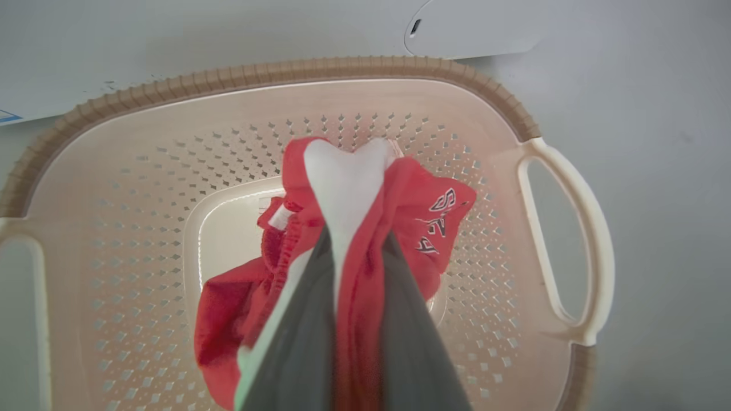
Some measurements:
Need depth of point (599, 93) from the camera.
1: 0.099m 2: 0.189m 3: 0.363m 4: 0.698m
3
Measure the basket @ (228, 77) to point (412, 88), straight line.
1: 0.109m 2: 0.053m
1
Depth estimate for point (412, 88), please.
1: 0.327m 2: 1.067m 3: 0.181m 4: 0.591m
3
